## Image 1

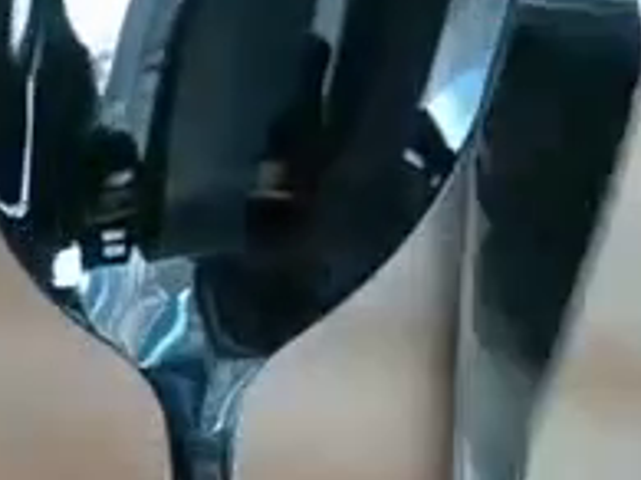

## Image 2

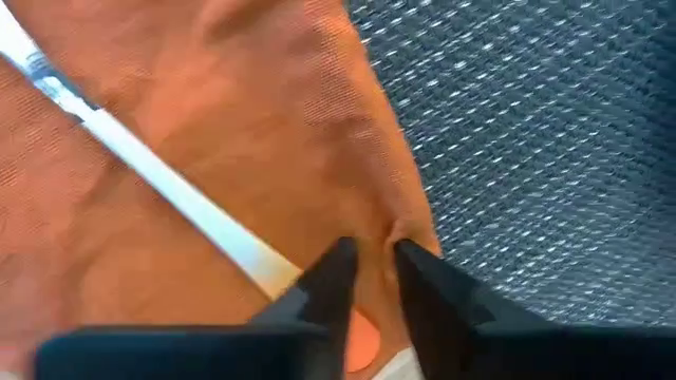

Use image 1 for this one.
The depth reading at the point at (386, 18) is 105 millimetres.
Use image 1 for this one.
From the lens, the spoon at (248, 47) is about 100 millimetres away.
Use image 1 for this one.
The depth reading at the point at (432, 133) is 109 millimetres.
